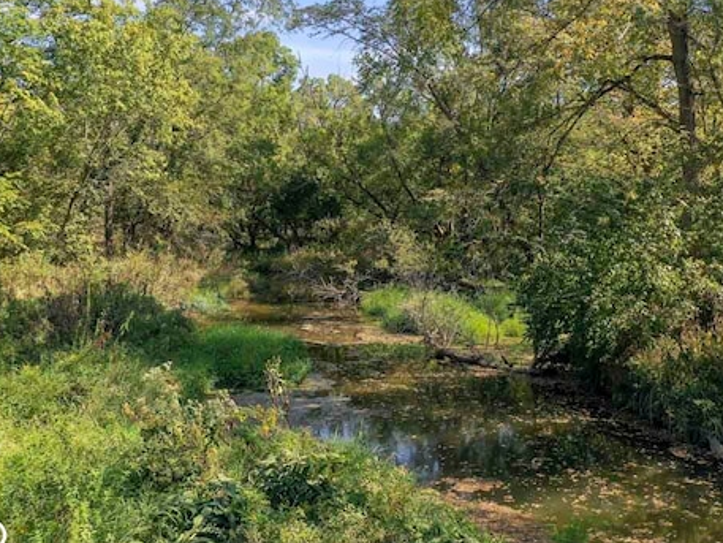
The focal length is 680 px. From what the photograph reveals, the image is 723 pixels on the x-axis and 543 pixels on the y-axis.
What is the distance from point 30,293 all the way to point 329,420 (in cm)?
608

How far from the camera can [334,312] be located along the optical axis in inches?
942

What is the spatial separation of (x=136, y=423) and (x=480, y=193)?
9.25 metres

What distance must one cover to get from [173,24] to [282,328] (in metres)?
11.4

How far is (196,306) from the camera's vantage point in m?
21.2

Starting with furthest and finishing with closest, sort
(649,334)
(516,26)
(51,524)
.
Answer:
1. (516,26)
2. (649,334)
3. (51,524)

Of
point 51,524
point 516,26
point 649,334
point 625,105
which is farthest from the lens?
point 625,105

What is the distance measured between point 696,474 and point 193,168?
21420 mm

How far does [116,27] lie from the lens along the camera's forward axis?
1757cm

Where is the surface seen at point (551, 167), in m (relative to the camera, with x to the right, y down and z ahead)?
(4.07, -2.24, 14.28)

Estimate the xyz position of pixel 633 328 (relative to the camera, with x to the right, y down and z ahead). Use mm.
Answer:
(4708, 987, 11507)

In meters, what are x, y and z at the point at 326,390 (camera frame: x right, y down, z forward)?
(-0.67, 2.32, 13.49)

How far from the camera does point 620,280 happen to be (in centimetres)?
1110

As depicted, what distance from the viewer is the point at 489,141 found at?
1603 centimetres

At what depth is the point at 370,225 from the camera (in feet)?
88.7

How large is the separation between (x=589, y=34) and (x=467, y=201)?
444 cm

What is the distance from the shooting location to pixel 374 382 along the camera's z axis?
14.2m

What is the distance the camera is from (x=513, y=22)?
13.0 meters

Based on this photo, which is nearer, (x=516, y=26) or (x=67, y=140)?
(x=516, y=26)

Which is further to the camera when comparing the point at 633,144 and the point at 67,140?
the point at 67,140

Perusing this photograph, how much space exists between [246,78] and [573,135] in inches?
693

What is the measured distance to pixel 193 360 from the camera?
13129 millimetres

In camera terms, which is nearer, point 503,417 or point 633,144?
point 503,417
